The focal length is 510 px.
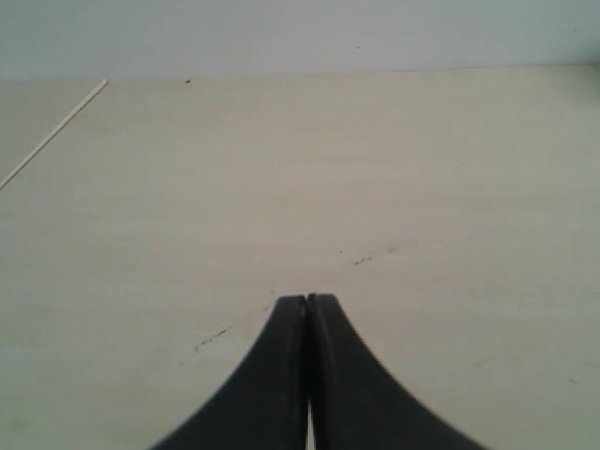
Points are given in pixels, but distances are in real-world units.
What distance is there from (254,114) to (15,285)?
30.6 centimetres

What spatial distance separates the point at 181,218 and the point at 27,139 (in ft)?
0.88

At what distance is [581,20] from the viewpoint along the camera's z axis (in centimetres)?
58.0

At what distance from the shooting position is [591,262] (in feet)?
1.18

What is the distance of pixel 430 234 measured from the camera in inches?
15.56

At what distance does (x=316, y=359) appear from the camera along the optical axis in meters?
0.09

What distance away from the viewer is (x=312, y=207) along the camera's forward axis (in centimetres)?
43.6

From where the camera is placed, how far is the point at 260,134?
0.55 meters

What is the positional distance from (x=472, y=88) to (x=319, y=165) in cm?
23.0

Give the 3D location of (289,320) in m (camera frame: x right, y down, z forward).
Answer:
(-0.002, 0.019, 0.102)

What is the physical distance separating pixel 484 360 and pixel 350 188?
195mm

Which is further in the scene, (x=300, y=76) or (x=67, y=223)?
(x=300, y=76)

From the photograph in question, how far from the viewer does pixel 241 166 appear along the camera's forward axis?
0.50 meters

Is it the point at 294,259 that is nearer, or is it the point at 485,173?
the point at 294,259

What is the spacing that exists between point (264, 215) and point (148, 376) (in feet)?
0.54

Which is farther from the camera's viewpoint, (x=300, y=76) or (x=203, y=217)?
(x=300, y=76)

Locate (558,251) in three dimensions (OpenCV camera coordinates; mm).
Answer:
(185, 19, 370)

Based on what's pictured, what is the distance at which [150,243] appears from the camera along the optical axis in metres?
0.42

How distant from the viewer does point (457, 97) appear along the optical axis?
22.51 inches

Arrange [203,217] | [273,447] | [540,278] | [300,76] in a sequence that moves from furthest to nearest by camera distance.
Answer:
1. [300,76]
2. [203,217]
3. [540,278]
4. [273,447]

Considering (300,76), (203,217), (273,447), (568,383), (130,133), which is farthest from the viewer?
(300,76)

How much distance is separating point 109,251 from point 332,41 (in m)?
0.38

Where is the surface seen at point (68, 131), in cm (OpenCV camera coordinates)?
(-26.8, -10.9, 59.3)
